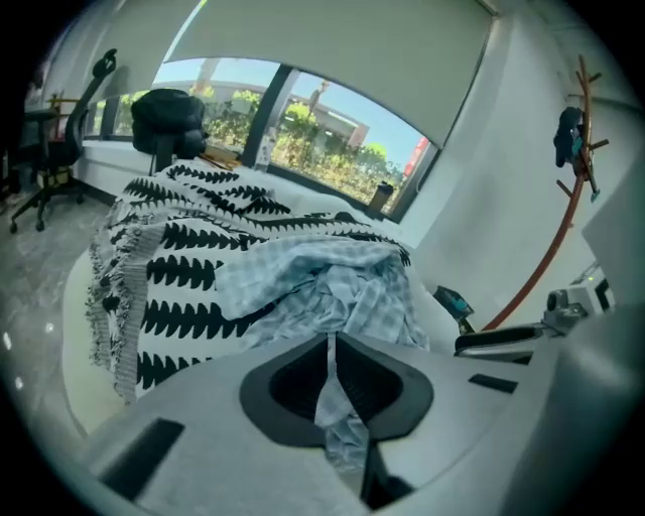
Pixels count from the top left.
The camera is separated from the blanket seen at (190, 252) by 6.8 inches.
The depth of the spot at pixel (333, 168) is 30.6 inches.
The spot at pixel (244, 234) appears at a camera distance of 10.3 inches.
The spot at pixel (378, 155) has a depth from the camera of 29.1 inches.
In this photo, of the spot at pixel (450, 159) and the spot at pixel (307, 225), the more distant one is the spot at pixel (450, 159).
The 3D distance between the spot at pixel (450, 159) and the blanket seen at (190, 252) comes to 40.7 inches.
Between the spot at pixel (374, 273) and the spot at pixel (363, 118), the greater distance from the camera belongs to the spot at pixel (363, 118).
